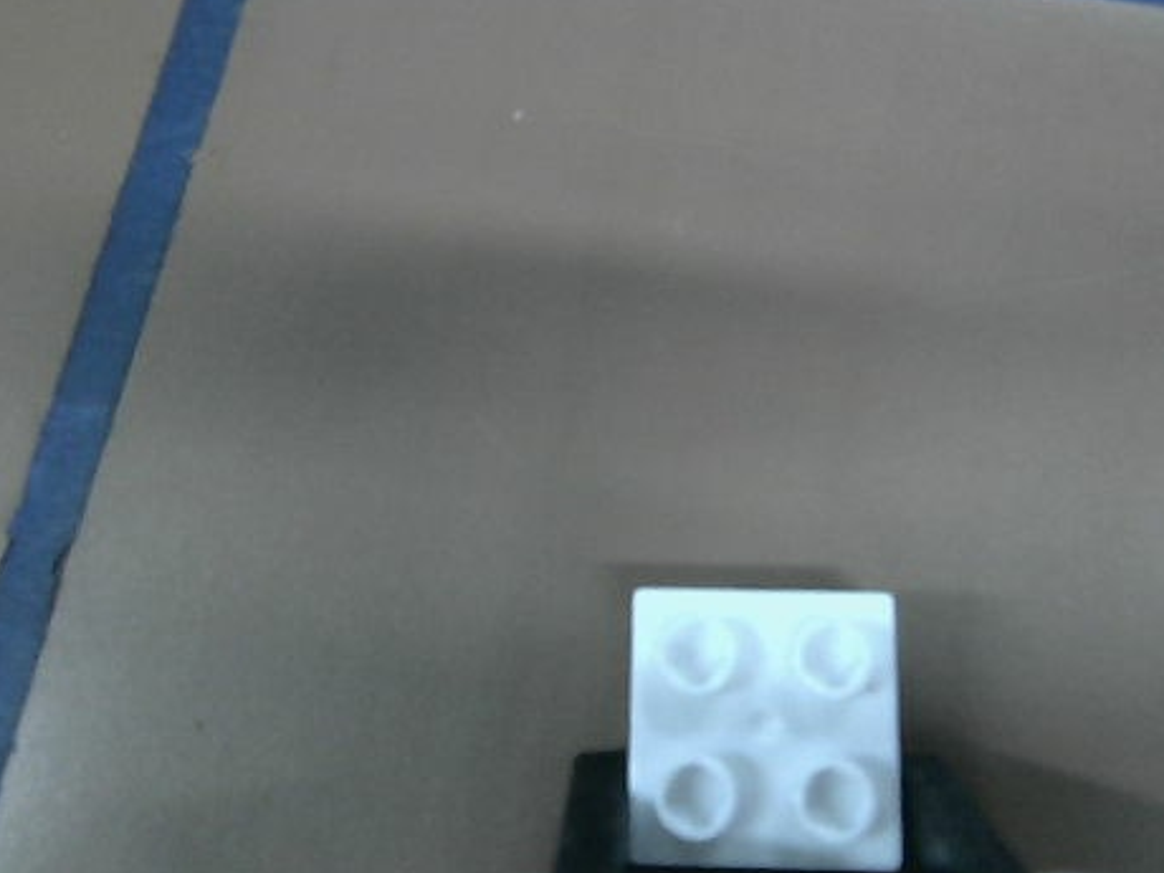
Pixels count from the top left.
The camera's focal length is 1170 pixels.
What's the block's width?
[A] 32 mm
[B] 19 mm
[A] 32 mm
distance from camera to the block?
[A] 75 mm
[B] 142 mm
[B] 142 mm
